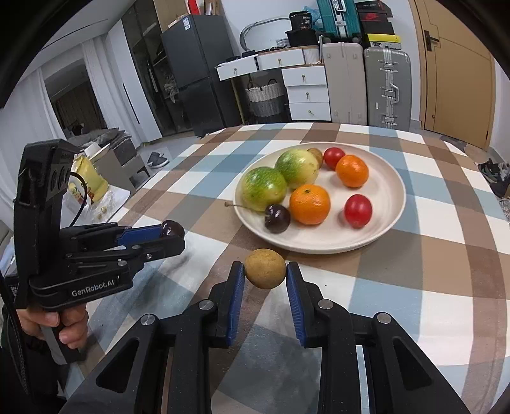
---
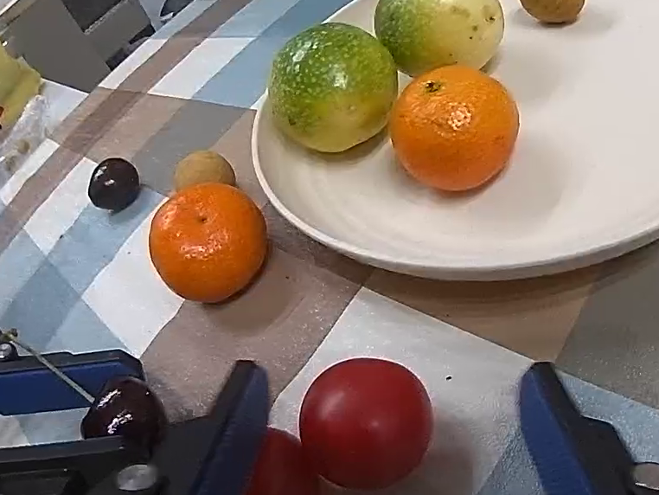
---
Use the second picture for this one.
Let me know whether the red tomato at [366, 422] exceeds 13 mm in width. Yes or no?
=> Yes.
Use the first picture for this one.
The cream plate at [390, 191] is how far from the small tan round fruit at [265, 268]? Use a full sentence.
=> A straight line from the small tan round fruit at [265, 268] to the cream plate at [390, 191] would be 194 mm long.
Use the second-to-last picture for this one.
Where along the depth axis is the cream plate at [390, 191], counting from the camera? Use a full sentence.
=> The image puts the cream plate at [390, 191] at a depth of 206 mm.
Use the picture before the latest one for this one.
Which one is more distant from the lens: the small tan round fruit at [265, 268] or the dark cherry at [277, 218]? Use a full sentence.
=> Between the small tan round fruit at [265, 268] and the dark cherry at [277, 218], the object deeper in the scene is the dark cherry.
